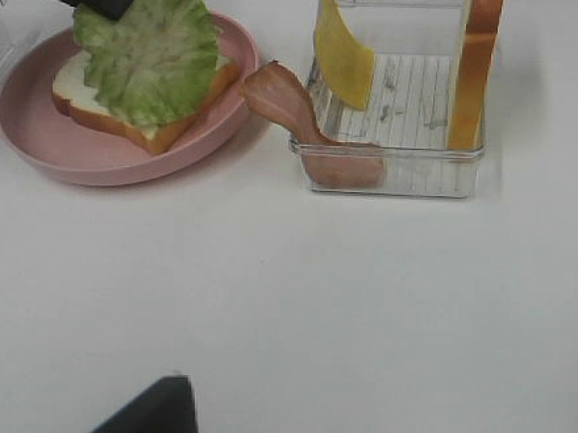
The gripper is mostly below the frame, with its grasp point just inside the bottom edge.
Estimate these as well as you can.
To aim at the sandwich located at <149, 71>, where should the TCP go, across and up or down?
left by 6.6 inches, then up by 0.6 inches
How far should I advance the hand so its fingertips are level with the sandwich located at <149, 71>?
16.2 inches
